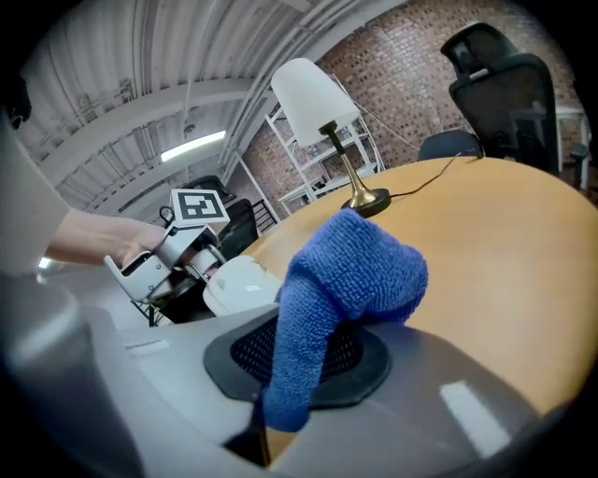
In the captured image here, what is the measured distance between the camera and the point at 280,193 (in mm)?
3449

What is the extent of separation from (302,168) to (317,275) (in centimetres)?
206.3

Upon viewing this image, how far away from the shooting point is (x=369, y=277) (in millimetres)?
63

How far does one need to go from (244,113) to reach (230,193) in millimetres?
2478

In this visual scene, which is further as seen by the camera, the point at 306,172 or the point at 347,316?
the point at 306,172

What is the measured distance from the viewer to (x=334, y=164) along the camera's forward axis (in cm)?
218.5

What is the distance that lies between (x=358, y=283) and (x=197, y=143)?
276.6 cm

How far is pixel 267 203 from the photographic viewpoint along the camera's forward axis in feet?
12.984

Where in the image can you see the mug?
(240, 286)

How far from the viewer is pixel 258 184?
12.251ft

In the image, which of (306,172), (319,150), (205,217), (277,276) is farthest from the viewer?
(306,172)

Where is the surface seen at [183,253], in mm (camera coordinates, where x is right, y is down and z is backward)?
(-116, 19, -116)

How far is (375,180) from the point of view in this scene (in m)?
0.511

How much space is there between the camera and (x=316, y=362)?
68 millimetres

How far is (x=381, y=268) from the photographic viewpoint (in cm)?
6.3

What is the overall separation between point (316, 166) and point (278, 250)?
2.372 m

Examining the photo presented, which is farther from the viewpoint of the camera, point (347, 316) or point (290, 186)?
point (290, 186)

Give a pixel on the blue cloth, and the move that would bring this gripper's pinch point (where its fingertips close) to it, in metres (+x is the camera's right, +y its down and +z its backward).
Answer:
(351, 276), offset (0.032, -0.032, 0.042)

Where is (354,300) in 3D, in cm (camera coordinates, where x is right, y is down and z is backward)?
(2.7, 3.3, -6.3)
